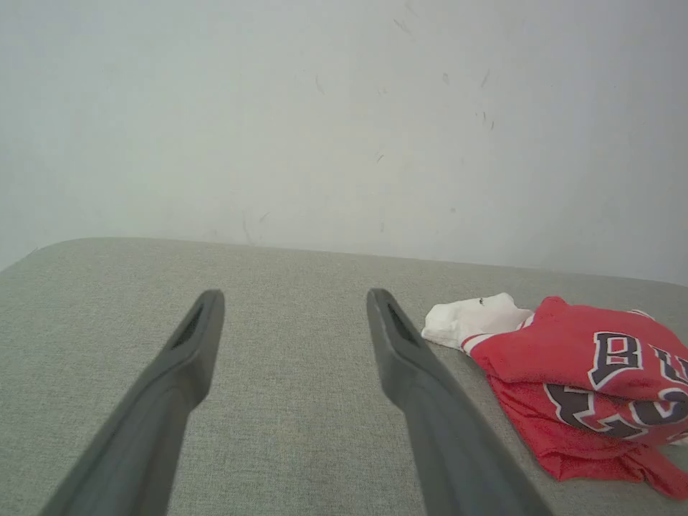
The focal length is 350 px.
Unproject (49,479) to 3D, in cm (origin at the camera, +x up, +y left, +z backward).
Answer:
(-13.6, 18.0, -18.6)

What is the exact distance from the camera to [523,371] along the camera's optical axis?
0.263 m

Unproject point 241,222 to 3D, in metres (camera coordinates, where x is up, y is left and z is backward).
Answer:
(0.068, 0.197, -0.667)

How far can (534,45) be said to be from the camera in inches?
22.60

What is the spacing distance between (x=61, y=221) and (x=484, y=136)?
0.807 m

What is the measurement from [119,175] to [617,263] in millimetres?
1003

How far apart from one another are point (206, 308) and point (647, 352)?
0.271 metres

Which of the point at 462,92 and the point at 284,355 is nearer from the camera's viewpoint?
the point at 284,355

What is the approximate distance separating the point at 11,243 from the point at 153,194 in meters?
0.342

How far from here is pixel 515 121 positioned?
2.048ft

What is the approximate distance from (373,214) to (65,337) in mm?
518

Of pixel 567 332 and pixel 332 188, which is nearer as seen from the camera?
pixel 567 332

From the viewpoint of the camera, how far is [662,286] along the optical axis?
0.556 metres

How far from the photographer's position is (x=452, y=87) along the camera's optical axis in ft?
1.942

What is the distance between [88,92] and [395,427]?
2.220 feet

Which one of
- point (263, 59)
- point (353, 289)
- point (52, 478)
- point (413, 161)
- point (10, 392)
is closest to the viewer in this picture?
point (52, 478)

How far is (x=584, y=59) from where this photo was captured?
1.931ft

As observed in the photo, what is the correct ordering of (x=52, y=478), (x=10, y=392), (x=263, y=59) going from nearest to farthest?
(x=52, y=478), (x=10, y=392), (x=263, y=59)

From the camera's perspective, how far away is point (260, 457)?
218mm

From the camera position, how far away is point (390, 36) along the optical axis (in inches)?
21.75

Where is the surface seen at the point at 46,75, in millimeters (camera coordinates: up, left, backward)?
(303, 487, -528)

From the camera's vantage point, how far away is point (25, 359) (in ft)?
0.853

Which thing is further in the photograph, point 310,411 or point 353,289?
point 353,289
